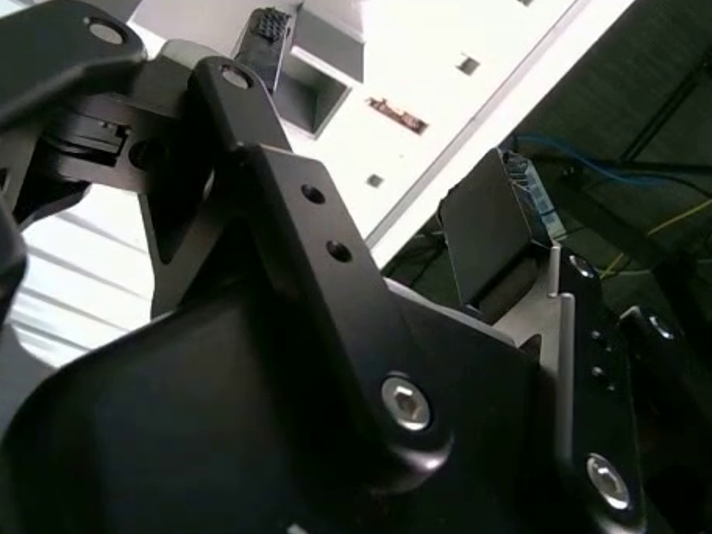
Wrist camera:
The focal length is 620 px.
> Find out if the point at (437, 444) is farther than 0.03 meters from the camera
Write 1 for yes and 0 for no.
1
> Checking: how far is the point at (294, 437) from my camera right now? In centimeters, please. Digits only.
7
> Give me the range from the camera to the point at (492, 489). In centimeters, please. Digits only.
8
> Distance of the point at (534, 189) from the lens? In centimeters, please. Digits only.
15
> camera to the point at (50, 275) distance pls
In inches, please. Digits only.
15
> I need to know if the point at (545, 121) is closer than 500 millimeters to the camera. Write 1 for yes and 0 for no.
0
